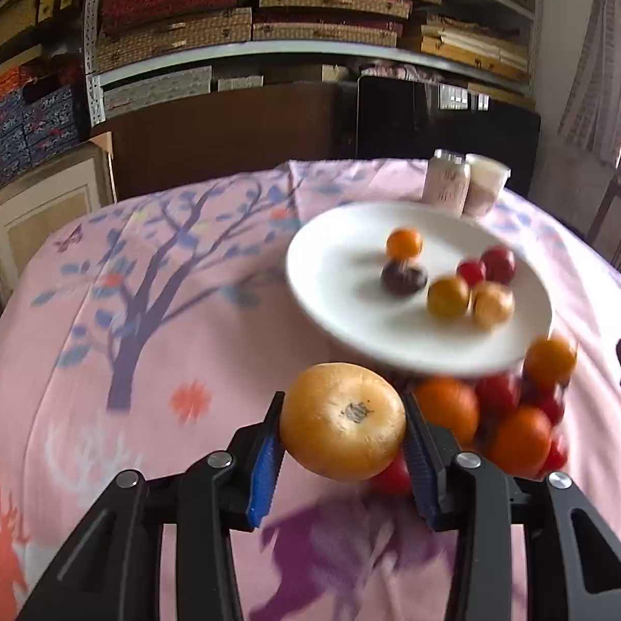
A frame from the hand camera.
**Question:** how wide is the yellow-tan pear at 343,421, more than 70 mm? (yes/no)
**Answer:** No

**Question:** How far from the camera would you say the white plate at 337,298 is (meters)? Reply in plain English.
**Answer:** The distance between the lens and the white plate at 337,298 is 0.269 m.

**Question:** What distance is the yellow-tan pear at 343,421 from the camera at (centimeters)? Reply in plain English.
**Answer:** The depth of the yellow-tan pear at 343,421 is 9.1 cm.

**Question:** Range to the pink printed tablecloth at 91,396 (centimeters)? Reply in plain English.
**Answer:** The distance between the lens and the pink printed tablecloth at 91,396 is 18.5 cm.

